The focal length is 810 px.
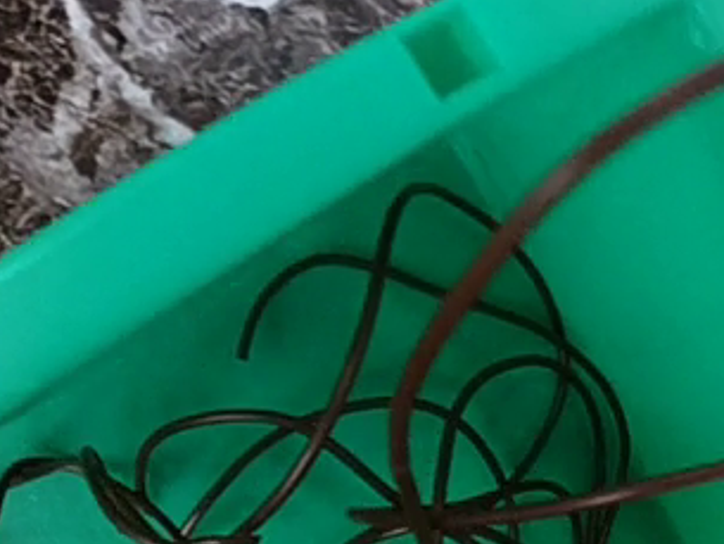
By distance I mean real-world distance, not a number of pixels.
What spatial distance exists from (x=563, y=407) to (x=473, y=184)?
0.143 ft

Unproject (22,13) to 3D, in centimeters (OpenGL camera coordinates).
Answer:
(-6.2, 4.5, -13.3)

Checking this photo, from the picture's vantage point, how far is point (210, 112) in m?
0.139

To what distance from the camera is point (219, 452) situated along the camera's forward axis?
13.7 centimetres

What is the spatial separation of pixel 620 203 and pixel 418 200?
1.76 inches

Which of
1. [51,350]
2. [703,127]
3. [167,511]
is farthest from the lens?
[167,511]

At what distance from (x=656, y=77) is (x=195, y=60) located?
8.7 centimetres

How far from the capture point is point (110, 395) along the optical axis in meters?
0.133

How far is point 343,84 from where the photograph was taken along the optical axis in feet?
0.210

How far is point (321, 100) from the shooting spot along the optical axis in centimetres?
6.4

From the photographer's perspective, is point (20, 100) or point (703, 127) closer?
point (703, 127)

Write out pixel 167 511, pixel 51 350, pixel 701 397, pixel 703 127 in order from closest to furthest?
1. pixel 51 350
2. pixel 703 127
3. pixel 701 397
4. pixel 167 511

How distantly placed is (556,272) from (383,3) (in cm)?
5.9

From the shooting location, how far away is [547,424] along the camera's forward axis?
0.468ft

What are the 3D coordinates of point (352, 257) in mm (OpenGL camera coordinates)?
(-2, 2, -139)

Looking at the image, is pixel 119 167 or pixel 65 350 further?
pixel 119 167

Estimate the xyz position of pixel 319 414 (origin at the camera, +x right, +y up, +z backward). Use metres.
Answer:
(-0.007, -0.024, -0.138)

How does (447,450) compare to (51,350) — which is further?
(447,450)

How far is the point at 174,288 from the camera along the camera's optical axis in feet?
0.202

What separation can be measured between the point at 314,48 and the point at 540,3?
0.082 metres

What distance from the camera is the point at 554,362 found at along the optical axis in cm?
14.3

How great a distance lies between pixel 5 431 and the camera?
12.9 centimetres

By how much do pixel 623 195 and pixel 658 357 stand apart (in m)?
0.030
